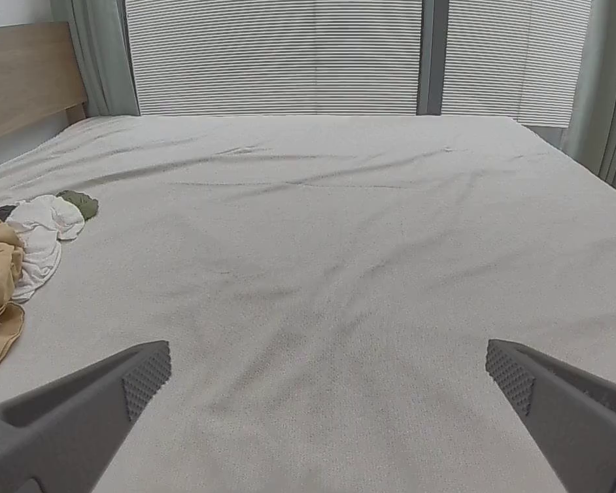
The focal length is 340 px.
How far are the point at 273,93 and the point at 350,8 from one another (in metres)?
0.52

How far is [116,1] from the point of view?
1105 millimetres

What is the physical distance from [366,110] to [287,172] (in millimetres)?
833

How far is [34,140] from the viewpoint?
46.60 inches

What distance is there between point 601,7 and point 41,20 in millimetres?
2452

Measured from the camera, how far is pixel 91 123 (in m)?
1.28

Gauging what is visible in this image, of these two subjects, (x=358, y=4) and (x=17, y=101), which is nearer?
(x=17, y=101)

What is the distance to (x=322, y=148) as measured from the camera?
95.2cm

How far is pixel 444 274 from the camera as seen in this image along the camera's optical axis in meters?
0.50

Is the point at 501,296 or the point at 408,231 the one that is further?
the point at 408,231

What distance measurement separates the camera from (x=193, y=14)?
125.4cm

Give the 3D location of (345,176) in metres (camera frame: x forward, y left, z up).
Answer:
(0.794, -0.090, 0.167)

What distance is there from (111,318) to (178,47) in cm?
137.7

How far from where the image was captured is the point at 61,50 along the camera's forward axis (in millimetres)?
1145

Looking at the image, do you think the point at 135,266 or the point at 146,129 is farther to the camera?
the point at 146,129

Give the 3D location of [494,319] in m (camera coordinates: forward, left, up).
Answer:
(0.416, -0.244, -0.105)

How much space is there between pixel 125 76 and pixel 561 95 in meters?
2.02

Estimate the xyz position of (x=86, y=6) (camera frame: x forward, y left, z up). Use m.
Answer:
(1.069, 0.987, 0.976)

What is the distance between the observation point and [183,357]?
1.329 ft

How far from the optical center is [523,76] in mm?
1192

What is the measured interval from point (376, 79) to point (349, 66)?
0.450 ft

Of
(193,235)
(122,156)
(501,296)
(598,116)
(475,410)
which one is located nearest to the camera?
(475,410)

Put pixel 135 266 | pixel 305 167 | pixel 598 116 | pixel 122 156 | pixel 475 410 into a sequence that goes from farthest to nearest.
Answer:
pixel 598 116, pixel 122 156, pixel 305 167, pixel 135 266, pixel 475 410
